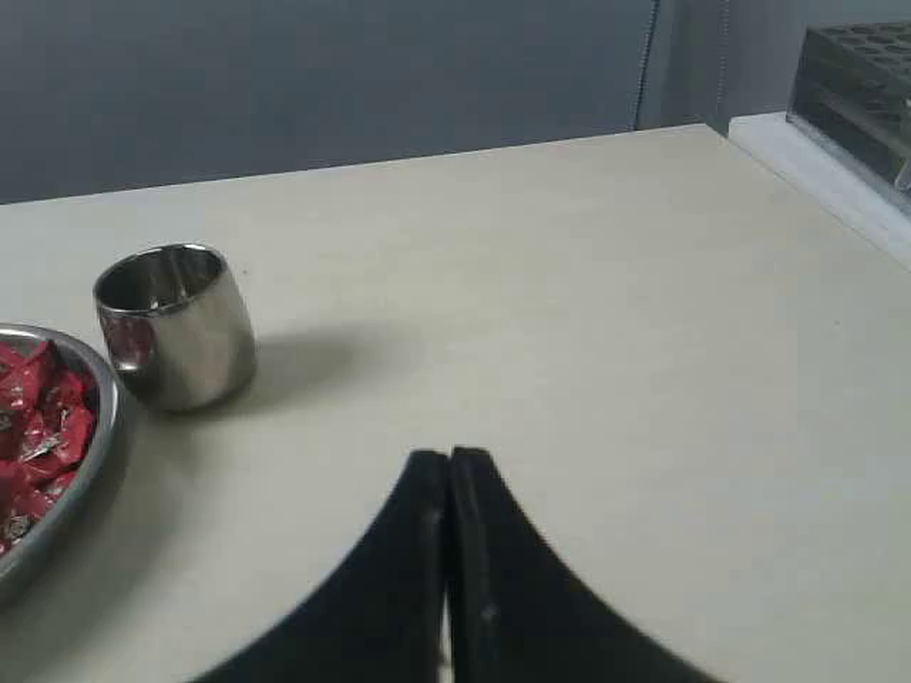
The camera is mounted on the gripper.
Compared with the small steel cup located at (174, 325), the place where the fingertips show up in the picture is lower.
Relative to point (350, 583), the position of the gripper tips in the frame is higher.
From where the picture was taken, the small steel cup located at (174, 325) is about 35.6 cm away.
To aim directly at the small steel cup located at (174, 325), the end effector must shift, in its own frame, down.
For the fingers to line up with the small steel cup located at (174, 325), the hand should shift 13.8 cm left.
